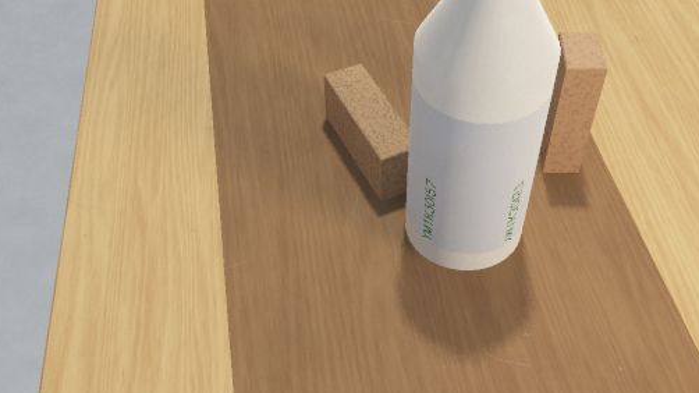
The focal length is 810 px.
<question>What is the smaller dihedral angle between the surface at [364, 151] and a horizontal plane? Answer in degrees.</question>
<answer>90</answer>
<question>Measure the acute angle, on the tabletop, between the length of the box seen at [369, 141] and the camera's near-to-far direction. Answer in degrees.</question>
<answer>23</answer>
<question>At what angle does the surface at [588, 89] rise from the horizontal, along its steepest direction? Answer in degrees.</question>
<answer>90</answer>
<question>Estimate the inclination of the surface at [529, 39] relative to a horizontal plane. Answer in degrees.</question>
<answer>60</answer>
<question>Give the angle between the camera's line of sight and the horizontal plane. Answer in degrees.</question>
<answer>47</answer>
